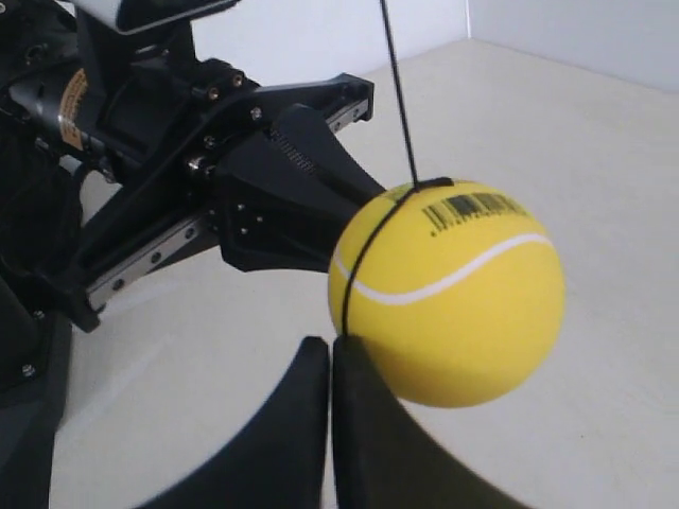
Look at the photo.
- I'd like the distance from the camera to the ball at pixel <451, 298>. (in metres) Round it. Reply in plain English. Don't guess: give 'none' if it isn't shown.
- Measured from the camera, the ball at pixel <451, 298> is 0.11 metres away.
- I want to know how far the point at <249, 44> is from the camera. (in metres) Round it. Reply in plain English.
- The photo places the point at <249, 44> at a depth of 0.76 metres.
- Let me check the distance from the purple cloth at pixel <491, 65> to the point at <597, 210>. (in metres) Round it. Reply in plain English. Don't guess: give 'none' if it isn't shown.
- none
- What distance is there between the point at <193, 348> and the point at <64, 410> in metres? Round it. Reply in plain English.
- The Euclidean distance from the point at <193, 348> to the point at <64, 410> measures 0.10 metres.
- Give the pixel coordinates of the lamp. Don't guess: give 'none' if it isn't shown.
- none
